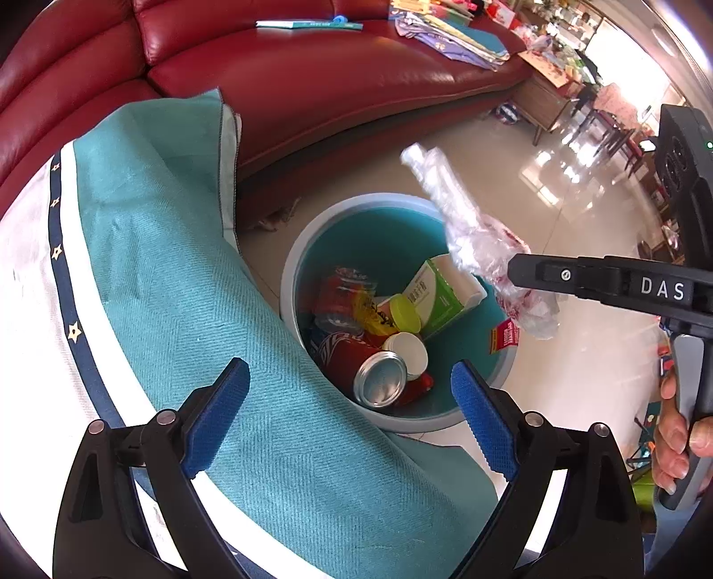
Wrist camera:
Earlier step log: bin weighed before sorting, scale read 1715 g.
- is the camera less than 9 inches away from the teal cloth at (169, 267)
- Yes
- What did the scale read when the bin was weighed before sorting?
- 1715 g
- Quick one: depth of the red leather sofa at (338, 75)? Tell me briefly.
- Its depth is about 16.5 inches.
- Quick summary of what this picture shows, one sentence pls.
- A wrist or hand-held gripper camera looks down at a round bin holding a can, a small carton and other items, with a crumpled clear plastic wrapper above it, a teal cloth in front and a red sofa behind.
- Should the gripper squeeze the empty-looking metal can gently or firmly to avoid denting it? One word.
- Gently
